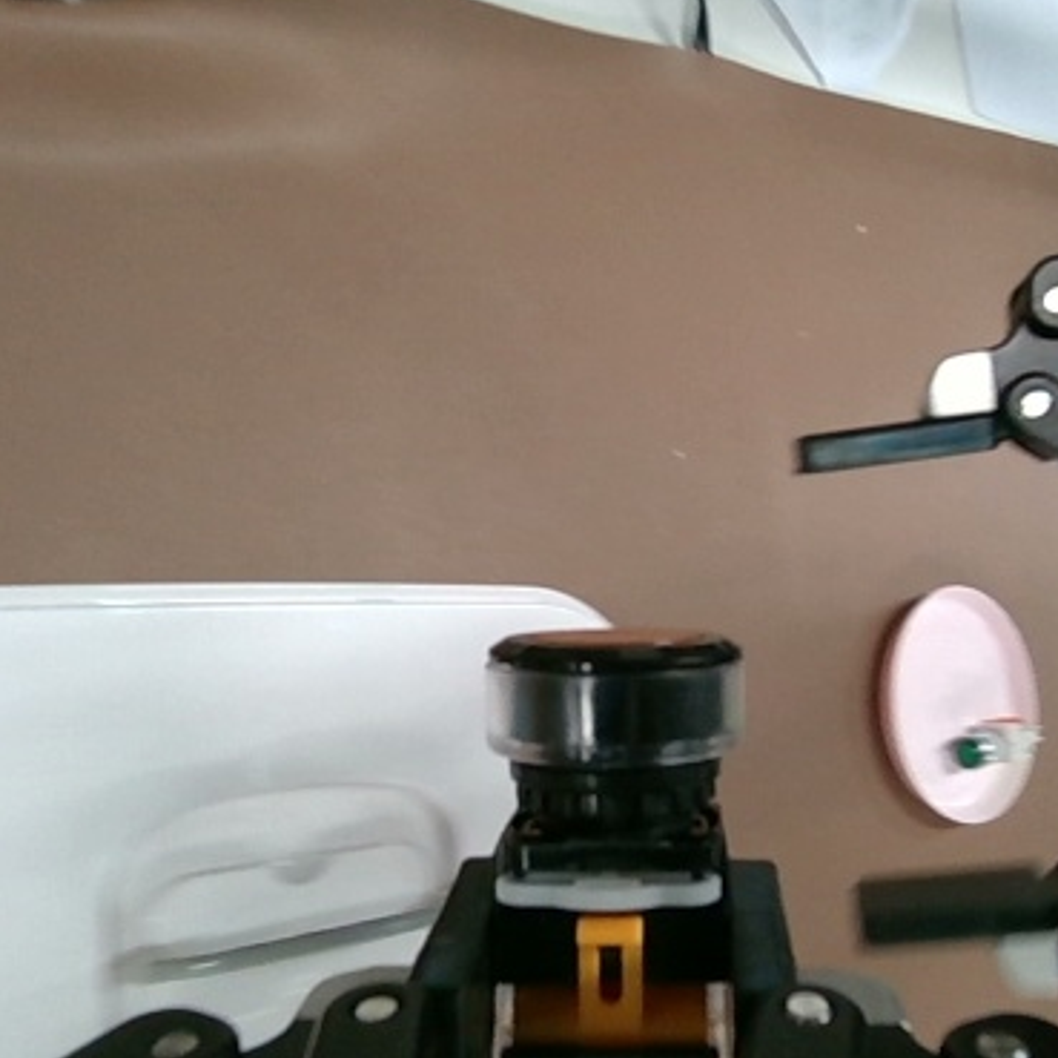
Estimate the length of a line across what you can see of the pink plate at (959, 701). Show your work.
True span: about 18.2 cm
Edges: (959, 586), (959, 821)
Apparent span = 821 - 586 = 235 px
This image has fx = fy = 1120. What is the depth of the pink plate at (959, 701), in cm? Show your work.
Depth = focal length * true span / apparent span = 1120 * 18.2 / 235 = 86.7 cm
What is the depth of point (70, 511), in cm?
48.8
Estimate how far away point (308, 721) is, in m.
0.392
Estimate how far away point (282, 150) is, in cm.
57.9
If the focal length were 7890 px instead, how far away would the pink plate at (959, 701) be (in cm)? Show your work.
Depth = focal length * true span / apparent span = 7890 * 18.2 / 235 = 611.1 cm
